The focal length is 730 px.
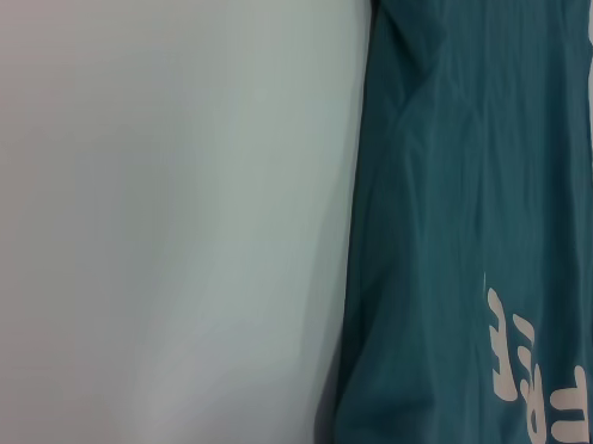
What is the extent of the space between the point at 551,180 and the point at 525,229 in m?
0.094

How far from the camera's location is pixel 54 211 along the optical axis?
0.135 metres

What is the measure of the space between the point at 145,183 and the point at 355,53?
133mm

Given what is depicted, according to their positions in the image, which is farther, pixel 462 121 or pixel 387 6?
pixel 462 121

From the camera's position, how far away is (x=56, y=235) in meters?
0.135

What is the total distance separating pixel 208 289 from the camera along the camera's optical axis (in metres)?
0.173

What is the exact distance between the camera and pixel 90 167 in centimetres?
14.4

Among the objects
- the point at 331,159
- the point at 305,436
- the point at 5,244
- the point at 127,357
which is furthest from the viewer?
the point at 331,159

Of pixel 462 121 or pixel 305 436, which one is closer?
pixel 305 436

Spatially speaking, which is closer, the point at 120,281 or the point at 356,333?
the point at 120,281

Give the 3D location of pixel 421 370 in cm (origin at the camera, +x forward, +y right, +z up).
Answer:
(21.7, 3.7, -4.4)

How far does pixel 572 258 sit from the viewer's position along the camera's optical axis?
0.495 metres

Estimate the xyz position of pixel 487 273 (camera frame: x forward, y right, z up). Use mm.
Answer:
(368, 96, -26)

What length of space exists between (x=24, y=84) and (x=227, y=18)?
7.5 cm

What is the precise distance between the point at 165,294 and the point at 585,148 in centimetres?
61.2

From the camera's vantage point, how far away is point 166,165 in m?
0.165

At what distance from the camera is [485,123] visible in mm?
401

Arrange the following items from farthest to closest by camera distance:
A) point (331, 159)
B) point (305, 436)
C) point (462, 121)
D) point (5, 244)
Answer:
1. point (462, 121)
2. point (331, 159)
3. point (305, 436)
4. point (5, 244)

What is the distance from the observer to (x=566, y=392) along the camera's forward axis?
44.8 cm

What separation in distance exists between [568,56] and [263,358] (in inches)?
20.91

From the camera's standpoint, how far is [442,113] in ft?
0.983

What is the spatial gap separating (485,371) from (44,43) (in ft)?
0.868

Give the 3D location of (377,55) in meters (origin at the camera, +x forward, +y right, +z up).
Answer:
(0.271, 0.030, 0.062)
